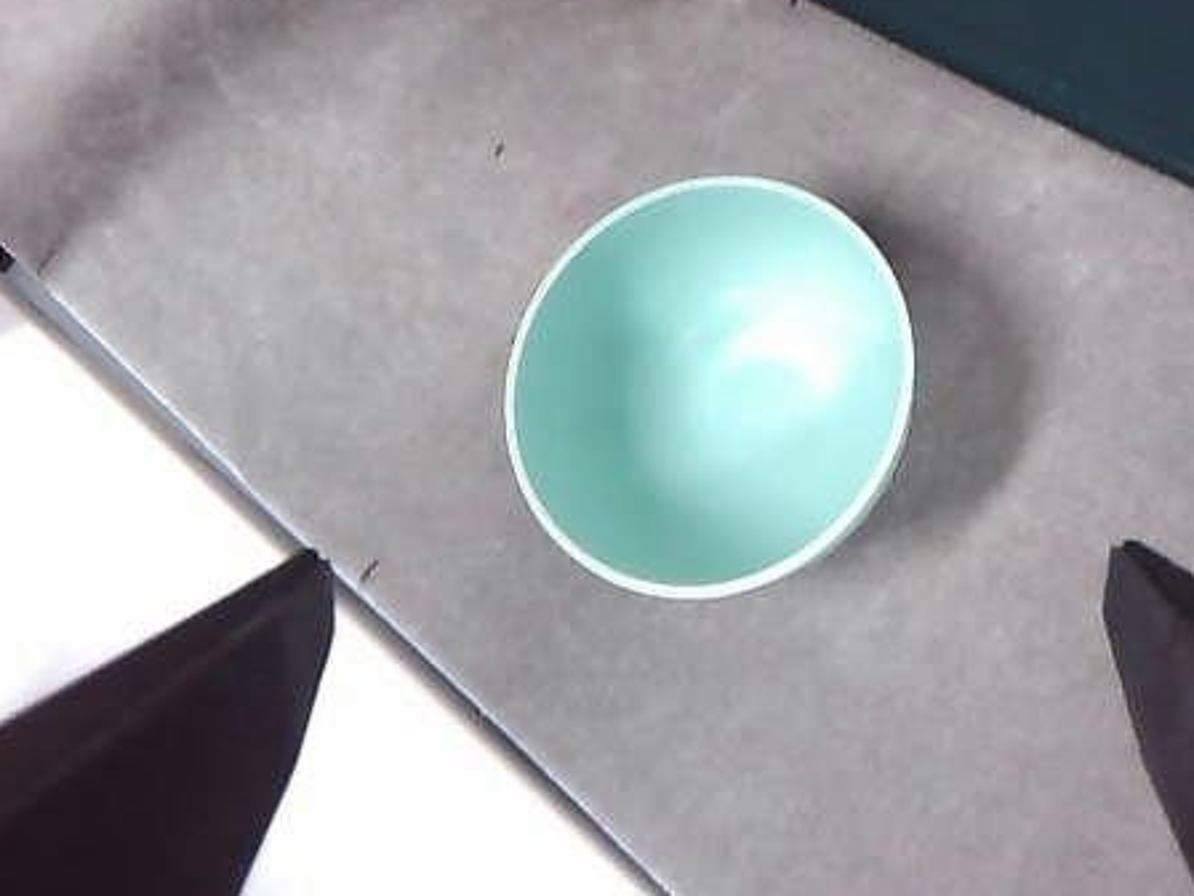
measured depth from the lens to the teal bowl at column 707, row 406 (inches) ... 15.1
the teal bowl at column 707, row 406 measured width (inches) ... 4.5
